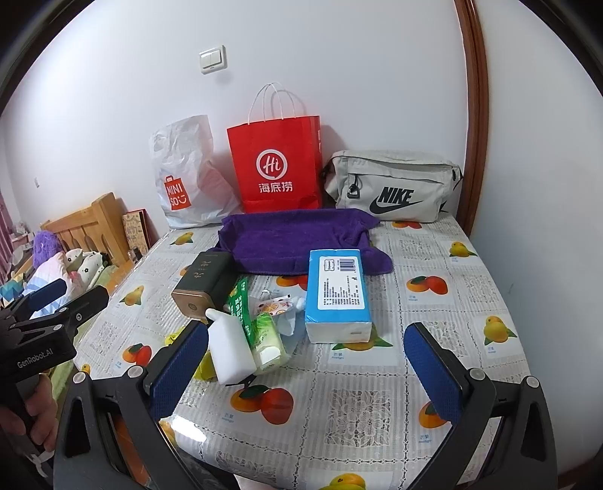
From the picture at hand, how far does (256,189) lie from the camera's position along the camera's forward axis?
62.2 centimetres

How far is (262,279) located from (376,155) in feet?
1.346

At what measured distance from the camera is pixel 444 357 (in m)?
0.075

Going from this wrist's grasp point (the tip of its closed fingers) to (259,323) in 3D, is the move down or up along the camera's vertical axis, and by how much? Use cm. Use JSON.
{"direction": "down", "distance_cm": 5.3}

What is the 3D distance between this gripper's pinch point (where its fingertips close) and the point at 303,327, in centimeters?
23.3

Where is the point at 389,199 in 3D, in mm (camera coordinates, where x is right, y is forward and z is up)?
(212, 551, 146)

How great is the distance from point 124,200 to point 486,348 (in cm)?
133.5

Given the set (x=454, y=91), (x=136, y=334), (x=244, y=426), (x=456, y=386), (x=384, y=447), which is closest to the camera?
(x=456, y=386)

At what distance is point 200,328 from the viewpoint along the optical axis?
0.326 ft

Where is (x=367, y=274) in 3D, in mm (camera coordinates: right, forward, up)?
(118, 436, -35)

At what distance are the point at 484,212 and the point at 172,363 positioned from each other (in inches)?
32.08

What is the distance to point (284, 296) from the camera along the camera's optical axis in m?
0.386

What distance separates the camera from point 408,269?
437mm

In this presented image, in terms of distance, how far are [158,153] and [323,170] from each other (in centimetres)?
47.7

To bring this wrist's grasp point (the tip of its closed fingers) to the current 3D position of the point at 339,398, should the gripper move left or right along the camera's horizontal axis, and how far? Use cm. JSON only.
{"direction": "right", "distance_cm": 4.1}

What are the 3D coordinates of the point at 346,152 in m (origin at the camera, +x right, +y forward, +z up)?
(0.103, 0.544, 0.266)

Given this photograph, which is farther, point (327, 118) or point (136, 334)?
point (327, 118)

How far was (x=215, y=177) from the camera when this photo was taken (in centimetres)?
59.1

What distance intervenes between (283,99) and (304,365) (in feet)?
2.206

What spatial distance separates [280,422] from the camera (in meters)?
0.231

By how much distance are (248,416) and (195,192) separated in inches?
21.38

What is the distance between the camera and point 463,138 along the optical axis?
1.786ft

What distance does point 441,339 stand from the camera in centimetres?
29.9

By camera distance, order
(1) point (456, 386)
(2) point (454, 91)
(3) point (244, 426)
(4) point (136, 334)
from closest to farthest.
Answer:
1. (1) point (456, 386)
2. (3) point (244, 426)
3. (4) point (136, 334)
4. (2) point (454, 91)

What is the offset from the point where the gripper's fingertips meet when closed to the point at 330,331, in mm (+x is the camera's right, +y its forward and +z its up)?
(31, 172, -65)

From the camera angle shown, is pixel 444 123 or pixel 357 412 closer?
pixel 357 412
